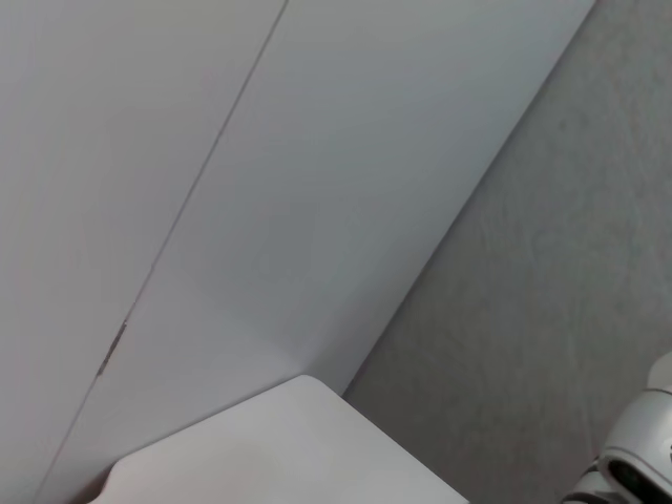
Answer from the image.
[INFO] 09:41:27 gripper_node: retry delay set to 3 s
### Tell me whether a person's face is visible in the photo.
No, there is no face in view.

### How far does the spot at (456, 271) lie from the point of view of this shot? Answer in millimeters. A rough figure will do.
Approximately 1109 mm.

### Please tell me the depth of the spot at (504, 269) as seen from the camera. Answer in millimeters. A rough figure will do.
About 1073 mm from the camera.

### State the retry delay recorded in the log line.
3 s

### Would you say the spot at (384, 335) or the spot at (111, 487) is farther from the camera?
The spot at (384, 335).

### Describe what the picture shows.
A tilted view shows pale, smooth panels with a thin seam beside a mottled grey surface, with a white round-cornered piece at the bottom and part of a white and black device at the lower right.

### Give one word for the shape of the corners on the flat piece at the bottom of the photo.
Rounded

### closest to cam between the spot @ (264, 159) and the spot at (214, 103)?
The spot at (214, 103).

